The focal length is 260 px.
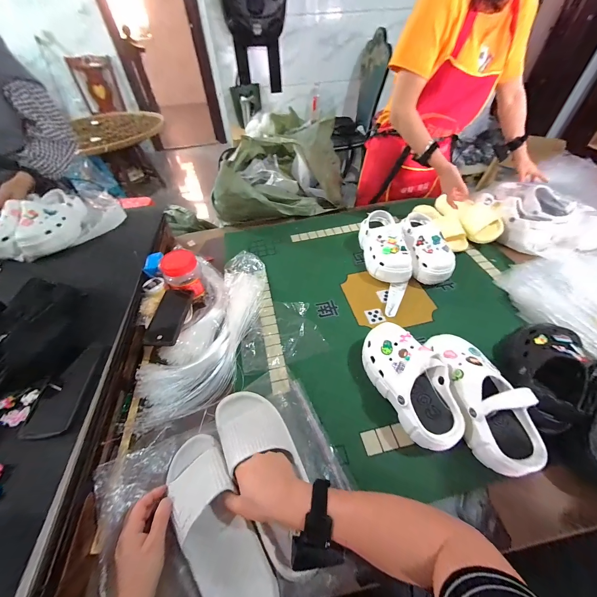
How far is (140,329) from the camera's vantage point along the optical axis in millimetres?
637

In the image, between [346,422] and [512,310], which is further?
[512,310]

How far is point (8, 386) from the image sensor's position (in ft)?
1.511

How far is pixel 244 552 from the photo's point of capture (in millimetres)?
388

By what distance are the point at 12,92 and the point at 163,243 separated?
54.3cm

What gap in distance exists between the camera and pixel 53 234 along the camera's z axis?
0.728 metres

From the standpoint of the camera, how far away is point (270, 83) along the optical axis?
2148 mm

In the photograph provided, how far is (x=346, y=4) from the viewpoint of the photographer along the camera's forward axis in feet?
6.257

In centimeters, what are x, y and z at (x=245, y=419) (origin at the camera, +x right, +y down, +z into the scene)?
(-9.9, 22.7, 49.1)

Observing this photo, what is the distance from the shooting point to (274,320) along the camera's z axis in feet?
2.263

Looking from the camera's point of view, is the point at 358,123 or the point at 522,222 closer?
the point at 522,222

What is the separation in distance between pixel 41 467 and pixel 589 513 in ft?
2.710

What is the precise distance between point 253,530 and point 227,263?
650 mm

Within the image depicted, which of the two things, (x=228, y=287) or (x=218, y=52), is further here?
(x=218, y=52)

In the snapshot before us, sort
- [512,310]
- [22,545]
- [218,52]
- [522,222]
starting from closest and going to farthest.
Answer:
1. [22,545]
2. [512,310]
3. [522,222]
4. [218,52]

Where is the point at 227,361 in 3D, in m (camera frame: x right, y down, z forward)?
(-0.162, 0.144, 0.595)

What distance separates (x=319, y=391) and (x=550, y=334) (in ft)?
1.595

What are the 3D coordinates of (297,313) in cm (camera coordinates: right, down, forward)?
(-0.4, 4.0, 69.8)

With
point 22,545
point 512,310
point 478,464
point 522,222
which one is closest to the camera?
point 22,545

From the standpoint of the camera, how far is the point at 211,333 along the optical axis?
2.159ft

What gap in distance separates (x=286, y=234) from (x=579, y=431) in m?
0.831

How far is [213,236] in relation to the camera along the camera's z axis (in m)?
0.957

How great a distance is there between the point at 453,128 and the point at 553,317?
0.647m
